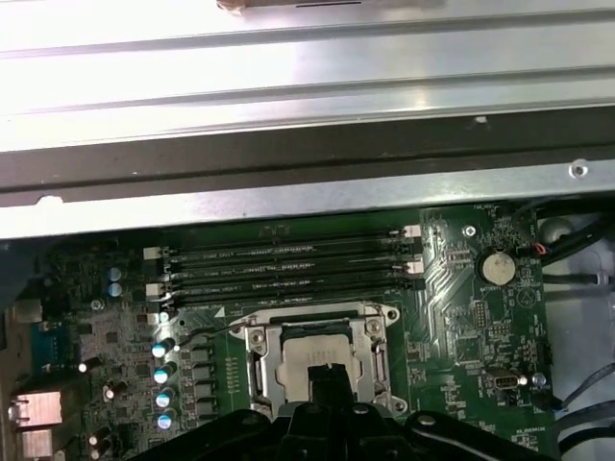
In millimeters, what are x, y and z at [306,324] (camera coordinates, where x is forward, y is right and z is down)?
(223, 0, 52)

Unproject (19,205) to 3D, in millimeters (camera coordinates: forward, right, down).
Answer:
(80, -61, -6)

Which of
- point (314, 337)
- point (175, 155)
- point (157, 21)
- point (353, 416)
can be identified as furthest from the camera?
point (157, 21)

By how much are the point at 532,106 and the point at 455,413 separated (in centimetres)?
21.1

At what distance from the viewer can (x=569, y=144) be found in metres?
0.081

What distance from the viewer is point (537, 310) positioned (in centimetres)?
23.3

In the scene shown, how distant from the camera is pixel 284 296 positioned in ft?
0.746

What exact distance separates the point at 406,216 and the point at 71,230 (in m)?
0.188

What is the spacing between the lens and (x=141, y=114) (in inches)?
10.06

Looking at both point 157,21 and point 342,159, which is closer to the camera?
point 342,159

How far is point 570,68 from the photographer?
0.855ft

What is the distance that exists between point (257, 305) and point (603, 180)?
0.598 feet

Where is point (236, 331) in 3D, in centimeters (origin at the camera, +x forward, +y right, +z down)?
(22.7, -4.1, 5.8)

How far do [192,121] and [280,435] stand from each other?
0.212m

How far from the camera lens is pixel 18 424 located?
0.643 feet

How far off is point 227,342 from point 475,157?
0.187 meters

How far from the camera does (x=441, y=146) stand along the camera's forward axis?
8.1cm

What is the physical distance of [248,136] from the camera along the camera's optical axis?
0.080 meters

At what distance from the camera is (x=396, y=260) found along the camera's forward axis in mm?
227

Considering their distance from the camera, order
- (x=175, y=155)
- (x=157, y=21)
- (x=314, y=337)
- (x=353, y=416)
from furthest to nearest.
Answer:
(x=157, y=21) → (x=314, y=337) → (x=353, y=416) → (x=175, y=155)

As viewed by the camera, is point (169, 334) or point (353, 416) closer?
point (353, 416)

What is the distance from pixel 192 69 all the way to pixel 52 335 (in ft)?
0.619
